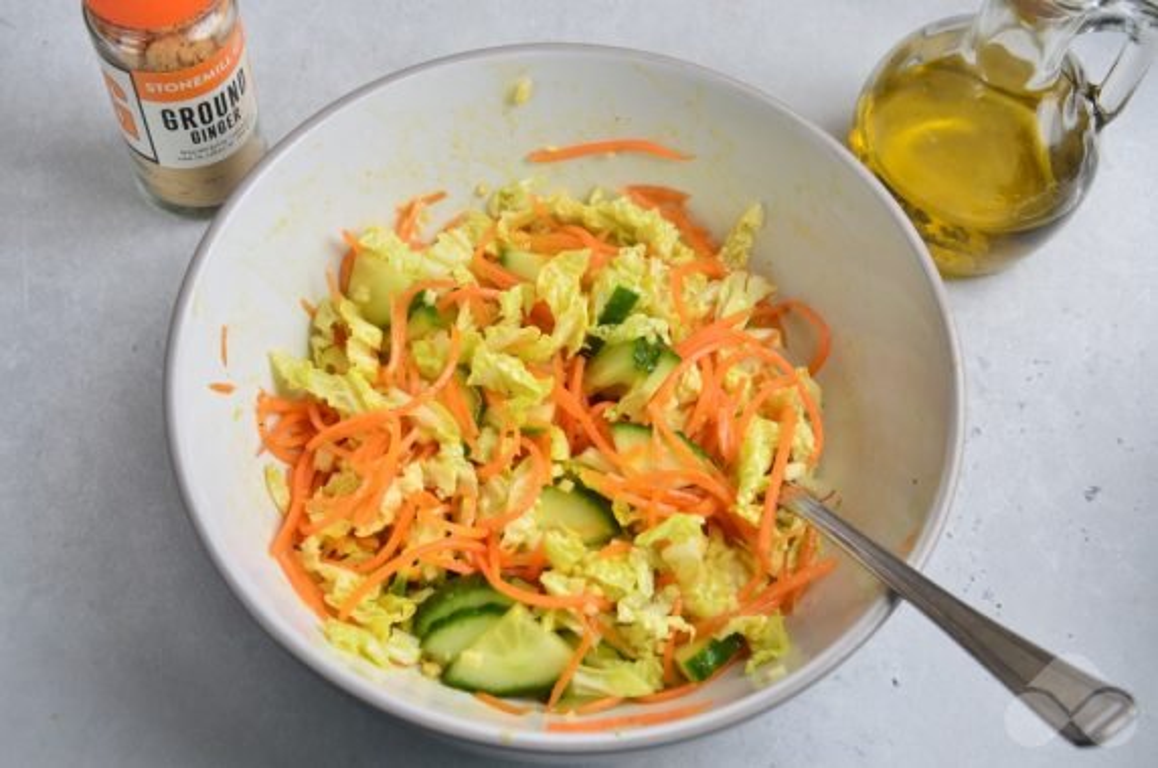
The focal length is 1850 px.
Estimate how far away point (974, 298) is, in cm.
73.7
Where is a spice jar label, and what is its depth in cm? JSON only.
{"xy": [187, 108], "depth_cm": 67.2}
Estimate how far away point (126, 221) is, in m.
0.731
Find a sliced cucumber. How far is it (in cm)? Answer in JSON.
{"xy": [511, 657], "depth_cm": 59.2}
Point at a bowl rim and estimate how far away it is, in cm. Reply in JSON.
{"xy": [565, 742], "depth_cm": 54.5}
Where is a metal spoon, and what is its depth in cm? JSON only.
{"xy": [990, 639], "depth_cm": 53.7}
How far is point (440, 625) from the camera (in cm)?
60.1
